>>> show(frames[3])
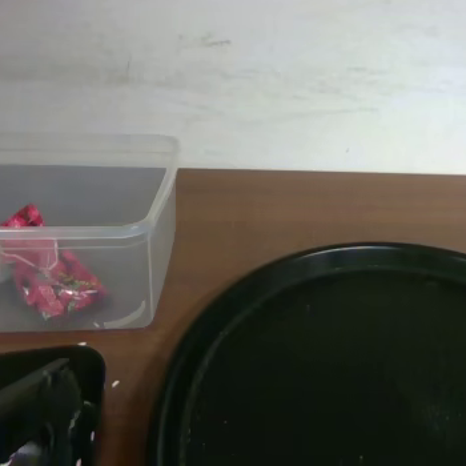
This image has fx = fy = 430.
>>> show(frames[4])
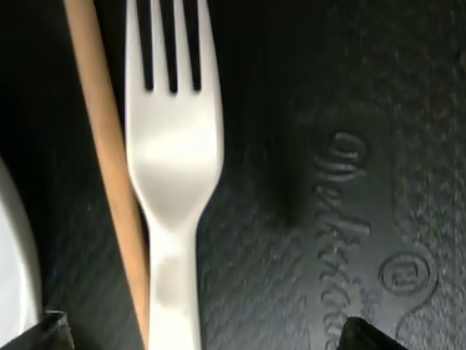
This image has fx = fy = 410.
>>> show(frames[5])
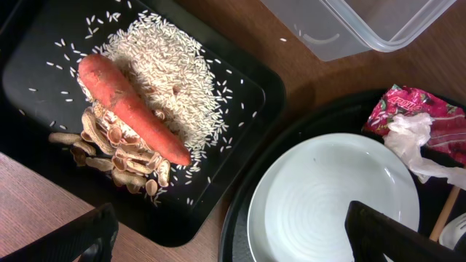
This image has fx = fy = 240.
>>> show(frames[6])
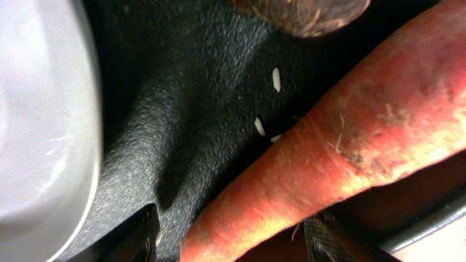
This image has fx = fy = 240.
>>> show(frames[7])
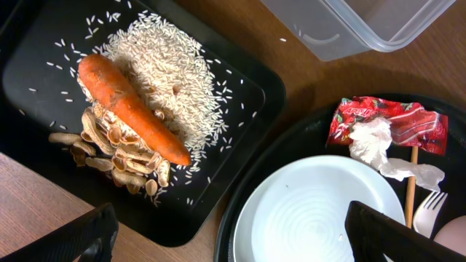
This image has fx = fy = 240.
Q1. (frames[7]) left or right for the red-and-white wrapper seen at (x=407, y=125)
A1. right

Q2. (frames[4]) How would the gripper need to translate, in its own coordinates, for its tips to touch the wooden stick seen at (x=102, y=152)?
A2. 27 millimeters left / 34 millimeters up / 31 millimeters forward

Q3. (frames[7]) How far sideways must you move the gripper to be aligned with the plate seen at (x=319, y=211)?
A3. 98 millimeters right

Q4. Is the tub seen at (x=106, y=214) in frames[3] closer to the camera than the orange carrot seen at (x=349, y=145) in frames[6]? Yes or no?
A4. no

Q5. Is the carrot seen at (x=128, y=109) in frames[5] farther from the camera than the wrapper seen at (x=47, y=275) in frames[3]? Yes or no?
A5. no

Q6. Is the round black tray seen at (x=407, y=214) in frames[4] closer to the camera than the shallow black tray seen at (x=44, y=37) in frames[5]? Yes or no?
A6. yes

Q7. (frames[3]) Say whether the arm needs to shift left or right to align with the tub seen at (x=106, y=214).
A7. left

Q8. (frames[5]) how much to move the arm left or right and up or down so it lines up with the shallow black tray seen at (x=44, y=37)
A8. 184 millimeters left / 55 millimeters up

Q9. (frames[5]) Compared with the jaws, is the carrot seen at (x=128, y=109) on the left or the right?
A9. left

